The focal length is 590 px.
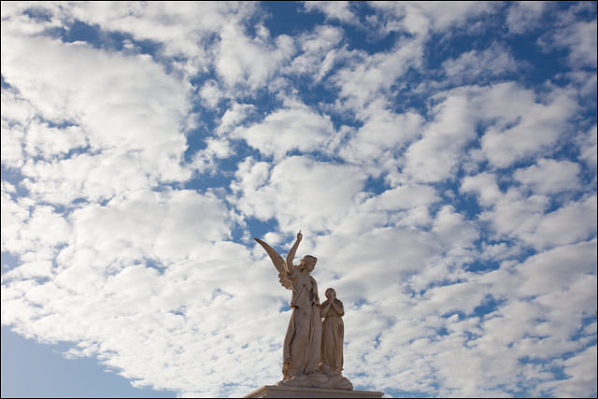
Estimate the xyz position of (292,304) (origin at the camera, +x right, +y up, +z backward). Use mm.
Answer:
(-163, -2805, -15945)

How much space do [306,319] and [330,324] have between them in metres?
0.81

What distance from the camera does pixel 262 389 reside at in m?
14.0

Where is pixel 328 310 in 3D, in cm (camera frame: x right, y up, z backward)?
(80, -303, -1623)

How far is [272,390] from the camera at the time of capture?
549 inches

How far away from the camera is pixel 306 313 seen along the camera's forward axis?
51.6 ft

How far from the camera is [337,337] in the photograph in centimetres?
1588

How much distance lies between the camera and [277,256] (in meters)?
16.6

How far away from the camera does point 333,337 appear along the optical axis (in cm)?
1583

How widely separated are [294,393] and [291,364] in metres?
1.10

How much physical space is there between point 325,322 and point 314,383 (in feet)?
6.16

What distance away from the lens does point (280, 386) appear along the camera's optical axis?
1423 cm

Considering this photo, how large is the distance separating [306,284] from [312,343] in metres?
1.63

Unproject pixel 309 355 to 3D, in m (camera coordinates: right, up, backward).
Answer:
(0.28, -4.01, -15.30)

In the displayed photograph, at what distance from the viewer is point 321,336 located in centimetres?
1585

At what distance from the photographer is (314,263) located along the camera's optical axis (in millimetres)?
16609
